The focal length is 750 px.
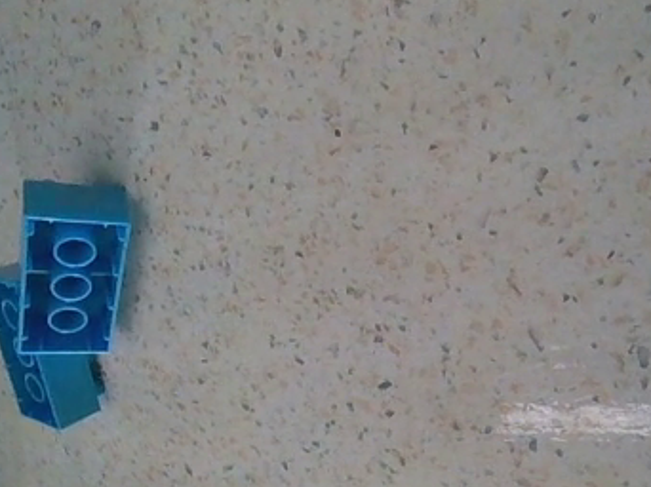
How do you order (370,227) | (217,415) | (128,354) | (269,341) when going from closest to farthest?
(370,227), (269,341), (217,415), (128,354)

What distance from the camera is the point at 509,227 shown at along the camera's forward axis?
17.1cm

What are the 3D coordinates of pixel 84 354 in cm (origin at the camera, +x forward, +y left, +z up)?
(29.3, 8.9, -4.2)

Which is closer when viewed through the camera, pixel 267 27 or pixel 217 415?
pixel 267 27

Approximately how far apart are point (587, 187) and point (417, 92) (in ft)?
0.155

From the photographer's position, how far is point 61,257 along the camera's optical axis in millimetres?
265

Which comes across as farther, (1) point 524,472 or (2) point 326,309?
(2) point 326,309

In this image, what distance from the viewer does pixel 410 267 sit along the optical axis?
195 millimetres

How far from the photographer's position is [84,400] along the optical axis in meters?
0.319

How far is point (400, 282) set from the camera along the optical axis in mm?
199

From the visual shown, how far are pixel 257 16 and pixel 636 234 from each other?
115mm

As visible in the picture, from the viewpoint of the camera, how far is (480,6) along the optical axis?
0.162 meters

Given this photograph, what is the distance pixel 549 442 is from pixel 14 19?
0.233 metres

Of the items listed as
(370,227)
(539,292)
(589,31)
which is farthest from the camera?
(370,227)

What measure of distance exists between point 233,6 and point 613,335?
132 mm

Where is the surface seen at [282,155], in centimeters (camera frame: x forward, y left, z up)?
(21.5, 1.1, 2.4)

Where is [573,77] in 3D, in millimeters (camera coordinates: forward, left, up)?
(151, -51, 34)

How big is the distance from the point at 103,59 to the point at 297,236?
9.2 centimetres

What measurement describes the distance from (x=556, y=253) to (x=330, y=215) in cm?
6.9

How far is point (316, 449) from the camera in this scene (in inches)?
9.58

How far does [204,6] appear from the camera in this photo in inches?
8.65

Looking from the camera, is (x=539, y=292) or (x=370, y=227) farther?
(x=370, y=227)

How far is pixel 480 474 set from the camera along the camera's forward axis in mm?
198
